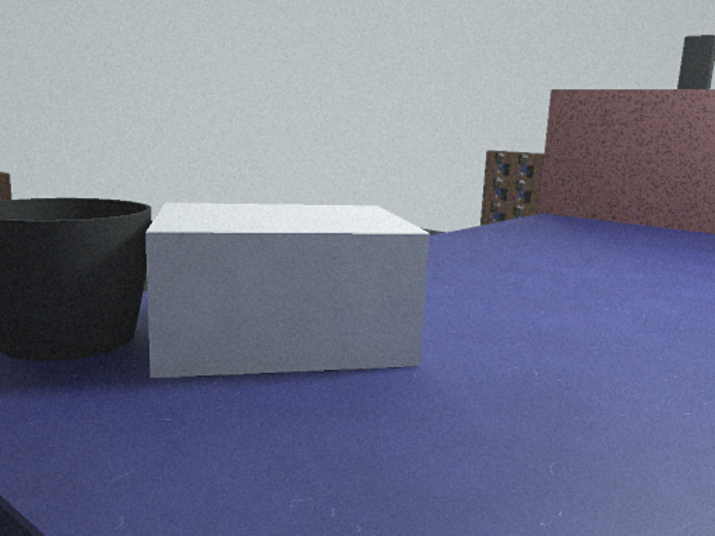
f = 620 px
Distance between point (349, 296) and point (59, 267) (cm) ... 18.5
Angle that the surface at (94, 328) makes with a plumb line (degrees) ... 12
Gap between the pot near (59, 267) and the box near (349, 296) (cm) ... 0.5
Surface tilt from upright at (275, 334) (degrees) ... 0
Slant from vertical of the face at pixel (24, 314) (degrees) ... 11
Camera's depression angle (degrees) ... 13
